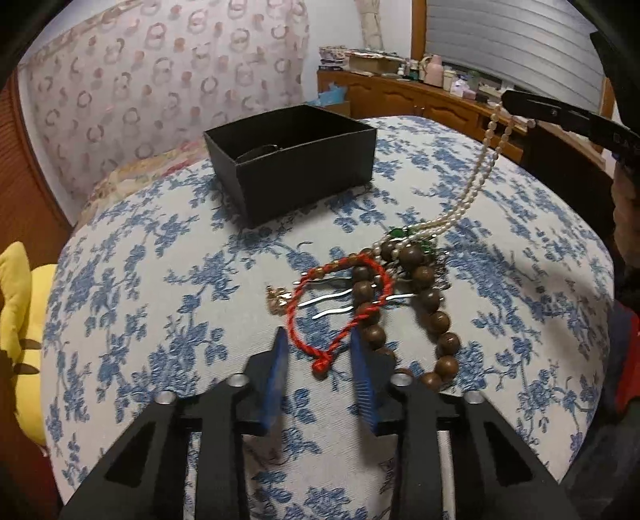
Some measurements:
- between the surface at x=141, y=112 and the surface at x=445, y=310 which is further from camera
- The surface at x=141, y=112
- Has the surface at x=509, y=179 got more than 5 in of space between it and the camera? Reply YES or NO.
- YES
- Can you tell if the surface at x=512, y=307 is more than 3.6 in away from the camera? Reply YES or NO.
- YES
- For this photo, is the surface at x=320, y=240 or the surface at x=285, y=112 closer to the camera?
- The surface at x=320, y=240
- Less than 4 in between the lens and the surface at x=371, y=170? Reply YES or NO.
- NO
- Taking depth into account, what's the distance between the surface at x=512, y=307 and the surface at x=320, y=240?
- 6.0 in
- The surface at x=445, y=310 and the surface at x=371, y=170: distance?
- 5.8 in
